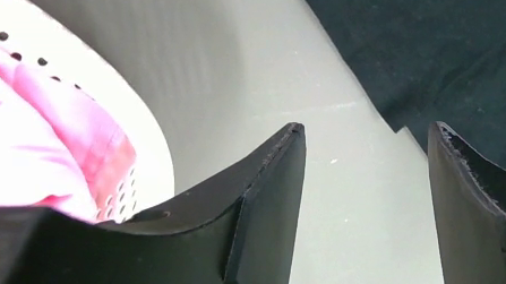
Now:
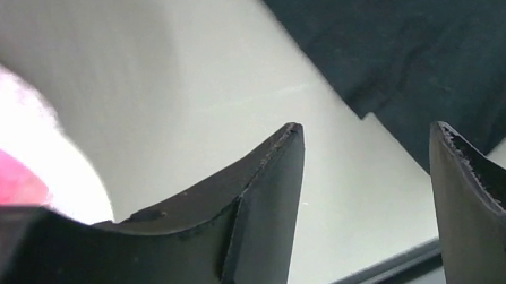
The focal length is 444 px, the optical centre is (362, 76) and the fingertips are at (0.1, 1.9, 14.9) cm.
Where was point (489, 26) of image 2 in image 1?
out of view
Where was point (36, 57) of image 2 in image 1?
[131, 52]
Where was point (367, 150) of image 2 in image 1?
[402, 168]
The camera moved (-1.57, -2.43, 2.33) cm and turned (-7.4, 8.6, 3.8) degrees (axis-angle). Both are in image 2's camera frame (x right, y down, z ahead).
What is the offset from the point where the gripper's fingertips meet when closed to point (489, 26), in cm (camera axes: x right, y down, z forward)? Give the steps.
In image 1: out of view, so can't triangulate
Depth ≈ 32.4 cm
Right of the camera = (x - centre x) * depth / focal length = (489 - 362) * 32.4 / 444 = 9.3 cm
Down from the camera = (y - centre y) * depth / focal length = (26 - 76) * 32.4 / 444 = -3.6 cm
Offset = (right, down, depth) - fingertips = (9.3, -3.6, 32.4) - (0.1, 1.9, 14.9) = (9.2, -5.5, 17.5) cm
Between the fingers? no
